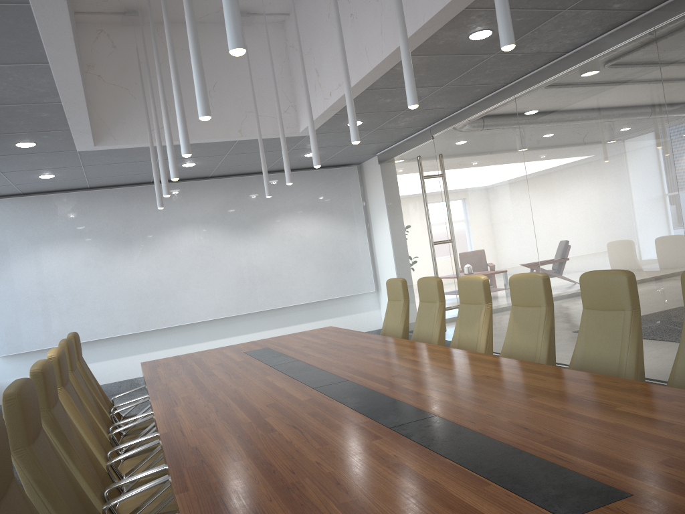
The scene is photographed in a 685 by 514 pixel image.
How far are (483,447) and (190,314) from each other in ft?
28.1

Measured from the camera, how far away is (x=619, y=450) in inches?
85.8

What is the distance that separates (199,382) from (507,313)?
14.8ft

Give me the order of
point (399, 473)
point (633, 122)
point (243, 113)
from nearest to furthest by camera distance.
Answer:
point (399, 473) < point (633, 122) < point (243, 113)

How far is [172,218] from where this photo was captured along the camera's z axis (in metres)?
10.3

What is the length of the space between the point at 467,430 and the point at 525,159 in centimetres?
514

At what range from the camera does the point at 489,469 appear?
2185 mm

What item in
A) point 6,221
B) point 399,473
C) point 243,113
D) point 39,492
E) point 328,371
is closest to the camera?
point 399,473

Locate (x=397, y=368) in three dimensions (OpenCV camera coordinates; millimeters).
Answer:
(391, 800, 4260)

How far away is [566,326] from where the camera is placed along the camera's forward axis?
685cm

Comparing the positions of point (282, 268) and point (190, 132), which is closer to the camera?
point (190, 132)

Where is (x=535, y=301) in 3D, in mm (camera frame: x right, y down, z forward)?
(1480, 341, 4550)

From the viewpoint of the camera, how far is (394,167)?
34.0 feet

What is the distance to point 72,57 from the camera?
4369mm

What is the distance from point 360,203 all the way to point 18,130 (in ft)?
21.8

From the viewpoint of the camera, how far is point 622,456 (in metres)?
2.12

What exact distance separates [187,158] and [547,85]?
5.04 metres

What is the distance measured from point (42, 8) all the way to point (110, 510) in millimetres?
2954

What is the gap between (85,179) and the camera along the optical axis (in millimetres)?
9133

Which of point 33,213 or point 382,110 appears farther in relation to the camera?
point 33,213

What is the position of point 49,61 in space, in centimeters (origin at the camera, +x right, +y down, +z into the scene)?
(-217, -144, 438)

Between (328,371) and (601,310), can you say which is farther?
(328,371)

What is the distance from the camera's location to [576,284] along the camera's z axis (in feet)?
21.7
